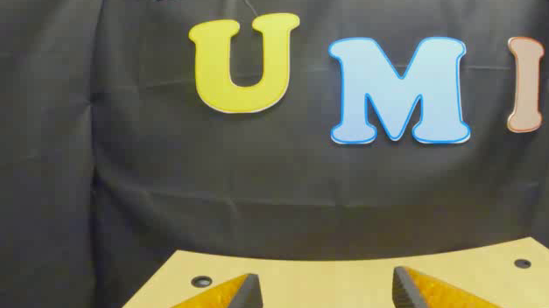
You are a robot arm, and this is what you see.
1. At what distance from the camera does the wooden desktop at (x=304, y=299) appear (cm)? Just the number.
59.8
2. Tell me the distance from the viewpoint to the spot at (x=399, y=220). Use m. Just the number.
0.732
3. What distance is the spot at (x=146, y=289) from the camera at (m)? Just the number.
0.630
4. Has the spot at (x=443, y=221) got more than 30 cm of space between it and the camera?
Yes
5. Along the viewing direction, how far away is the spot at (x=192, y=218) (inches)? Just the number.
34.5
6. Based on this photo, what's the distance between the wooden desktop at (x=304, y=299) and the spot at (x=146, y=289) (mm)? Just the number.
432
